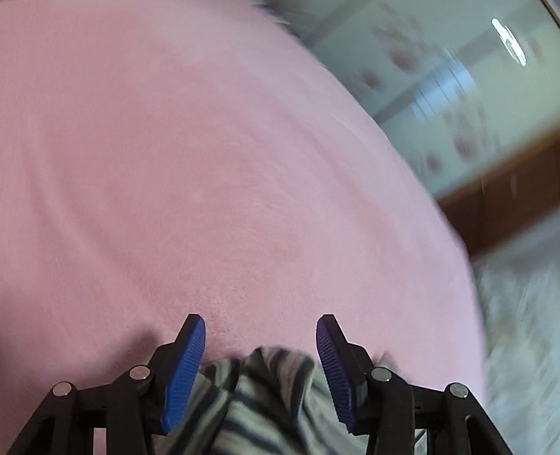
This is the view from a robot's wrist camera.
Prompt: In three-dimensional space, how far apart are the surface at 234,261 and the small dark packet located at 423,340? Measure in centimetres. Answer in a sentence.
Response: The camera can't see the small dark packet from here.

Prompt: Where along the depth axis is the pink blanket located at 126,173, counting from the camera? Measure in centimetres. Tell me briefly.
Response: 12.5 centimeters.

